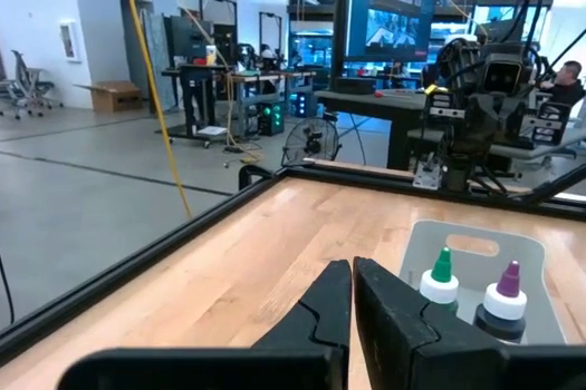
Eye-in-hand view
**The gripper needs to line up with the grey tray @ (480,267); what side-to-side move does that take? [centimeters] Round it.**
18 cm right

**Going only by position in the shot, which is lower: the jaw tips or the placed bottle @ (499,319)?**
the placed bottle @ (499,319)

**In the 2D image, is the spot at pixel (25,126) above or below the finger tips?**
above

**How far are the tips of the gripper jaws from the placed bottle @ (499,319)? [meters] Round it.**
0.21 m

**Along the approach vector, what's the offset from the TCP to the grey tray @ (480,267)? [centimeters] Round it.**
28 cm

